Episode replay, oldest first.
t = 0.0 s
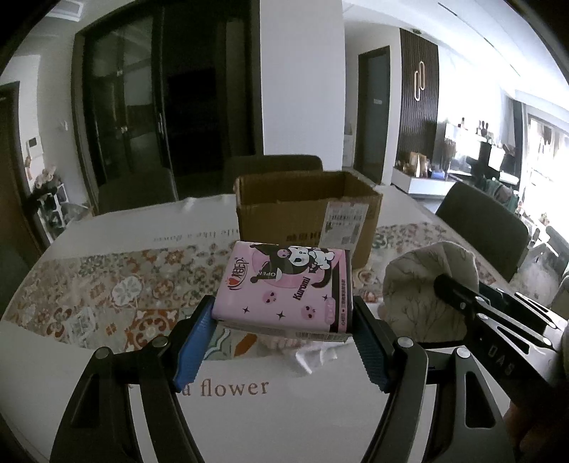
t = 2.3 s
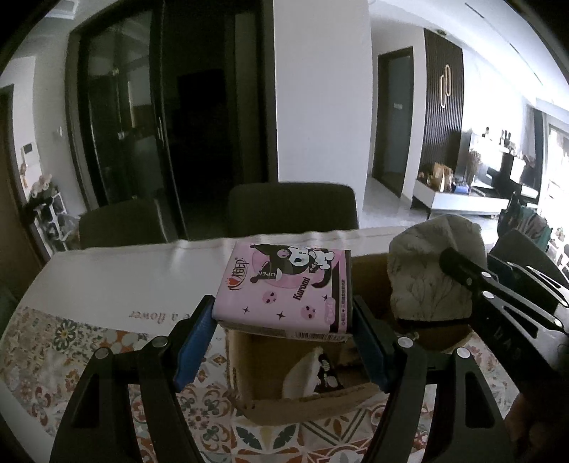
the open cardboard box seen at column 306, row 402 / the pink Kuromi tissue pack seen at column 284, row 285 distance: 3.8 inches
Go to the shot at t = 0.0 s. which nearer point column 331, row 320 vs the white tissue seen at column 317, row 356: Point column 331, row 320
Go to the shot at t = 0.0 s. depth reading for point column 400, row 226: 21.5 inches
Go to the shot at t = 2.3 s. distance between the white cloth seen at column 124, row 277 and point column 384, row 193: 120.1 inches
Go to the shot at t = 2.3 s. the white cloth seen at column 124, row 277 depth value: 17.2 inches
